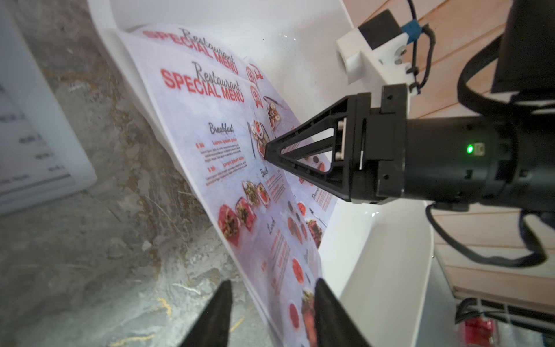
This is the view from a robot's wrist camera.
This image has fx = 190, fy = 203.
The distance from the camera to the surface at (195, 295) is 153 mm.
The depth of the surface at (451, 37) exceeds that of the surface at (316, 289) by 190 mm.
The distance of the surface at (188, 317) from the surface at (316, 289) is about 116 mm.
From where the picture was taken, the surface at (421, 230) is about 267 mm away.
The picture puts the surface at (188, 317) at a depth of 148 mm.
